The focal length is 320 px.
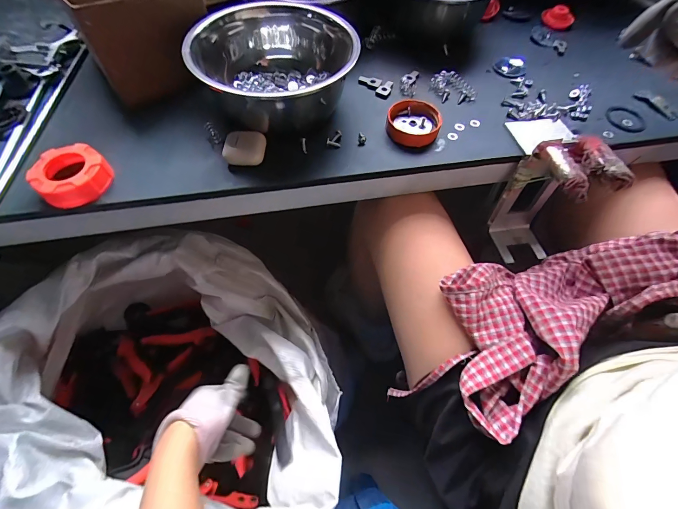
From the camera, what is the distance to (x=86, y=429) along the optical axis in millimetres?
410

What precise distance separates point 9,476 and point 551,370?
0.564 m

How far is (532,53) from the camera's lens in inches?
19.51

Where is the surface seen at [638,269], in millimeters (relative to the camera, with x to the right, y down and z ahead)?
(323, 16, 348)

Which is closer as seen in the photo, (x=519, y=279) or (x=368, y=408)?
(x=519, y=279)

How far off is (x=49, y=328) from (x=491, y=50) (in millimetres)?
713

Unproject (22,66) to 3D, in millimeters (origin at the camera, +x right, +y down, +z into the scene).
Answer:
(-396, -234, 402)

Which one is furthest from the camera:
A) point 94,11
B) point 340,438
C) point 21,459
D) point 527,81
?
point 340,438

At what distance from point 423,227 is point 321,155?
152 millimetres

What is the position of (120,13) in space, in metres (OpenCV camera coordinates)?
(-0.217, -0.239, 0.319)

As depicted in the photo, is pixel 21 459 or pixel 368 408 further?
pixel 368 408

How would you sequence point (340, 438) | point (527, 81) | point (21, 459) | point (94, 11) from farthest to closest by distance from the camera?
point (340, 438)
point (527, 81)
point (21, 459)
point (94, 11)

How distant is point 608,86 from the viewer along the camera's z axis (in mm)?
451

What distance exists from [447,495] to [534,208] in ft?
1.243

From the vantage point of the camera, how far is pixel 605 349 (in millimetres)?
333

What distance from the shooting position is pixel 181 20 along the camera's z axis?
356 millimetres

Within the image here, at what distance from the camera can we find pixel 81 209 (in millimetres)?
330

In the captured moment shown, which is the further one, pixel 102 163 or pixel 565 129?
pixel 565 129

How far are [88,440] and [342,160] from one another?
472 millimetres

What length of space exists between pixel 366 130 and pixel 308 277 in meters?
0.466

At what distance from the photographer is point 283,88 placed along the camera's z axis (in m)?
0.429

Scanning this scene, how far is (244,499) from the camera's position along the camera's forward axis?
0.462m

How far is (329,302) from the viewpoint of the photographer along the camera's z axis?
813 mm
